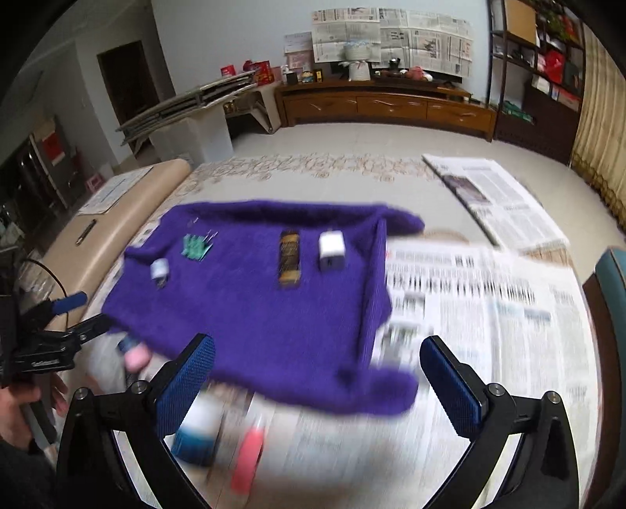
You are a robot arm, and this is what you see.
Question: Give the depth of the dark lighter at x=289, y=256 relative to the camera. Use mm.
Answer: 266

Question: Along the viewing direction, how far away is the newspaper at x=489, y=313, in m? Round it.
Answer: 0.20

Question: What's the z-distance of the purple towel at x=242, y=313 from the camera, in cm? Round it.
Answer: 24

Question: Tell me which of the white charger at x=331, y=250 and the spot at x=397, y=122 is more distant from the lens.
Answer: spot at x=397, y=122

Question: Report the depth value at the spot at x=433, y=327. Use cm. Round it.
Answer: 21

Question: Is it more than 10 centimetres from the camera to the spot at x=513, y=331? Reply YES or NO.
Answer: YES

